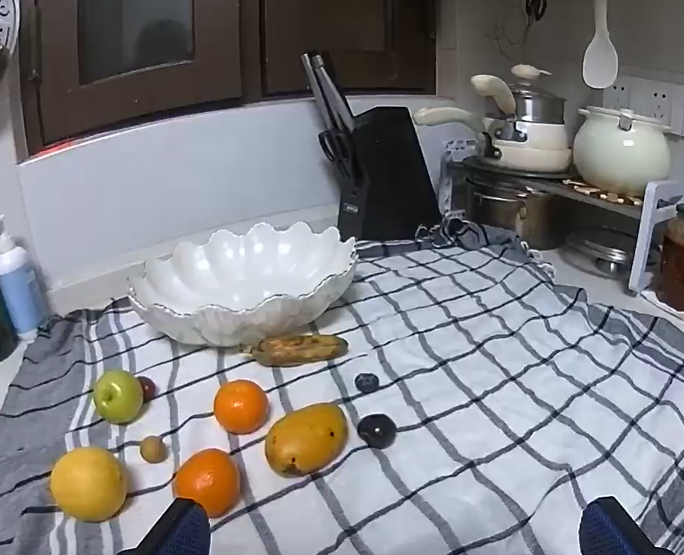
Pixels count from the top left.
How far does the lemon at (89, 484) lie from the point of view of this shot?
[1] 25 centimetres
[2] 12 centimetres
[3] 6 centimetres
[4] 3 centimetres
[1]
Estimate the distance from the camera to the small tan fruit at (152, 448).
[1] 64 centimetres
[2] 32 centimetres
[2]
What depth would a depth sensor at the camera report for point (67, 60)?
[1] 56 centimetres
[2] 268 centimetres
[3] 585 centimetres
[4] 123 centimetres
[1]
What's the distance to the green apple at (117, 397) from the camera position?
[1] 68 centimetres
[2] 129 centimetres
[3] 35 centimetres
[3]
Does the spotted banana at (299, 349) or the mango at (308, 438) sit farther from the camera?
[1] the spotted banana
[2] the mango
[1]
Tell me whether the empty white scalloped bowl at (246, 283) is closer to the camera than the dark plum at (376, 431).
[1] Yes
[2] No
[2]
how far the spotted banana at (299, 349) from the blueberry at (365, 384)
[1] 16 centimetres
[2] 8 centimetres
[2]
